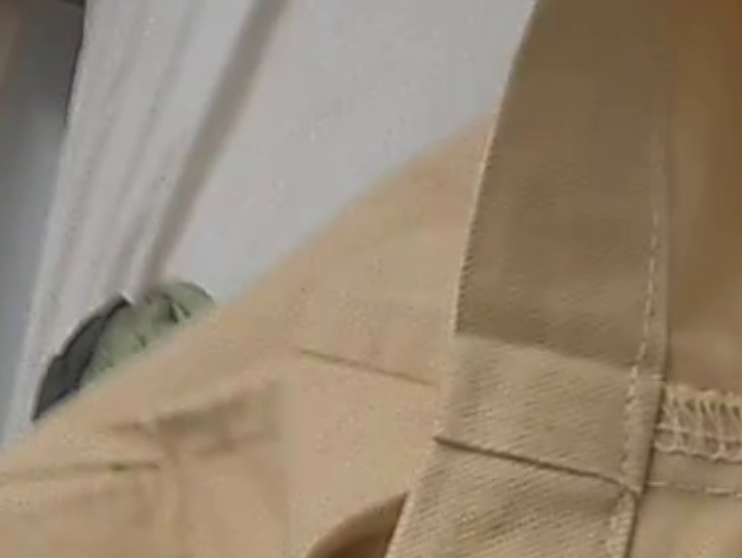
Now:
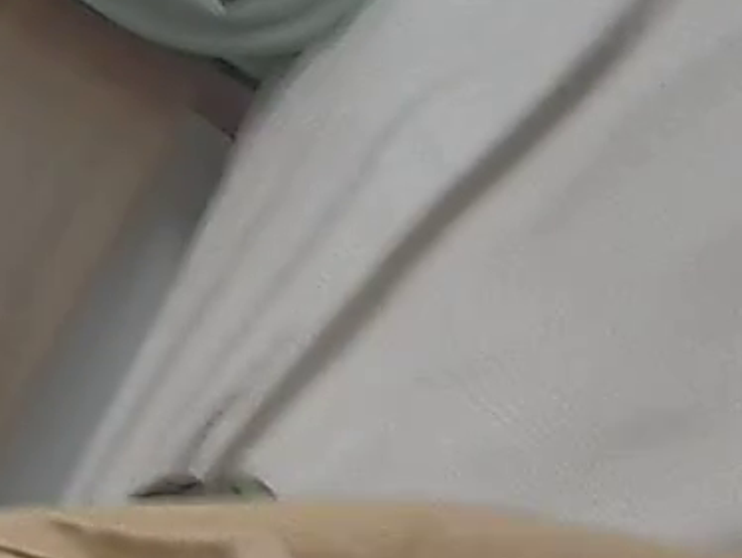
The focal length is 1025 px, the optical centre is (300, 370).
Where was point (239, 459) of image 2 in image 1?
[161, 271]
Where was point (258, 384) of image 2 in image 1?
[160, 197]
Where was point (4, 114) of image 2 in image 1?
out of view
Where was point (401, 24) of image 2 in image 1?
out of view
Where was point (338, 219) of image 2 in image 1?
[195, 28]
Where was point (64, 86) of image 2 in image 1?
out of view
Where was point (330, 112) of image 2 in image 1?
out of view
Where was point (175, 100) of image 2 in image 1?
out of view
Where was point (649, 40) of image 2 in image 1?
out of view
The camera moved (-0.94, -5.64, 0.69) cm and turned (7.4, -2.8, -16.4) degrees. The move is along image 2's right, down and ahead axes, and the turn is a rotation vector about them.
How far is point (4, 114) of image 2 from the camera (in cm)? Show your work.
Match in image 1: out of view, so can't triangulate
Depth by eye ~ 127.8 cm
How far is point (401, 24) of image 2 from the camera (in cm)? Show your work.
Match in image 1: out of view, so can't triangulate
Depth by eye ~ 107.4 cm
